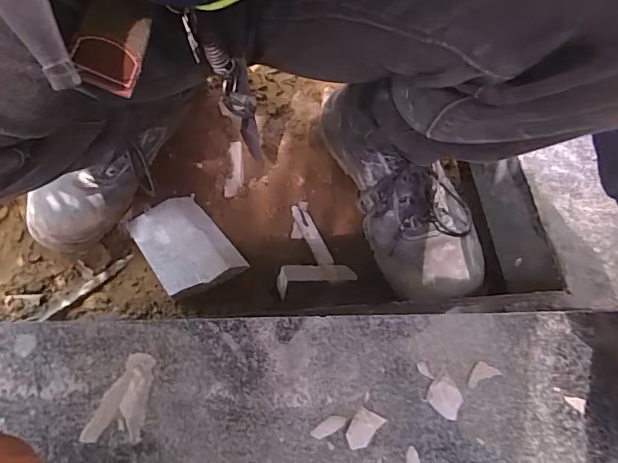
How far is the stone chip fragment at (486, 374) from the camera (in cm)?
28.8
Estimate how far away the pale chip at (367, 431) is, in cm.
27.5
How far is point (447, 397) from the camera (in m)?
0.279
